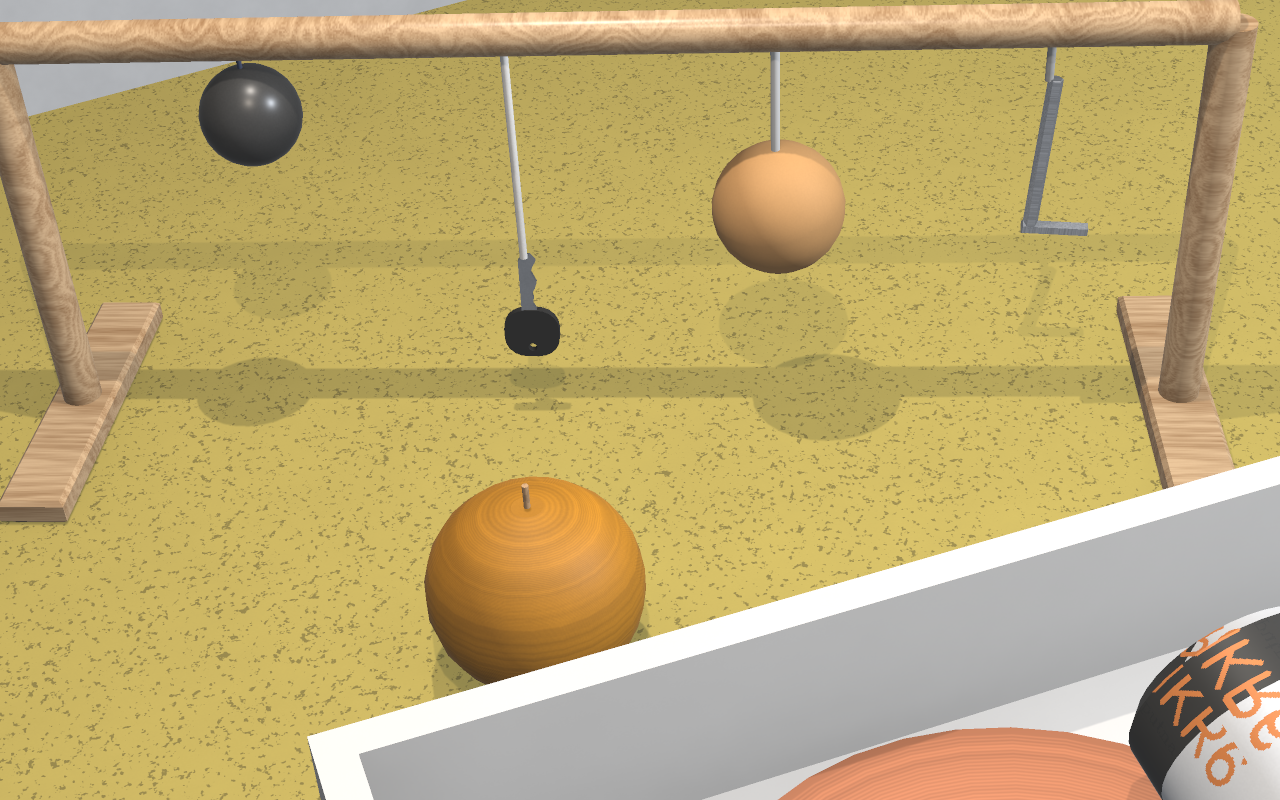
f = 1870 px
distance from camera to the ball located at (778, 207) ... 0.769 m
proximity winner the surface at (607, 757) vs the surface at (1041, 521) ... the surface at (607, 757)
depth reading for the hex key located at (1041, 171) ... 0.775 m
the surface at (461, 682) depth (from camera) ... 0.731 m
